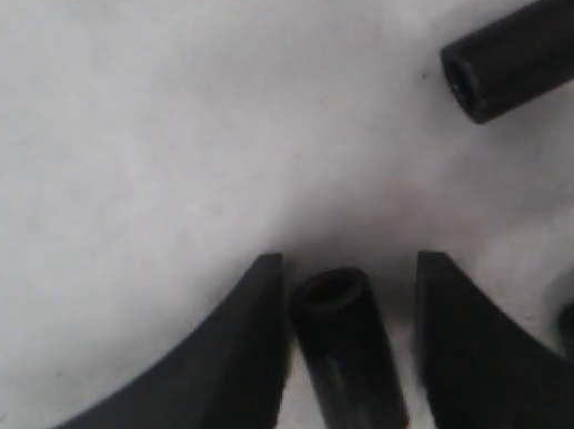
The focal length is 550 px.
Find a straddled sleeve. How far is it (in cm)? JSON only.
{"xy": [345, 351], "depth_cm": 10.4}
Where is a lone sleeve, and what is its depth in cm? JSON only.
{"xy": [542, 47], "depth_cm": 10.3}
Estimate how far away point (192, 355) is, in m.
0.078
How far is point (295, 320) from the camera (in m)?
0.107
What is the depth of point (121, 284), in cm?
11.2
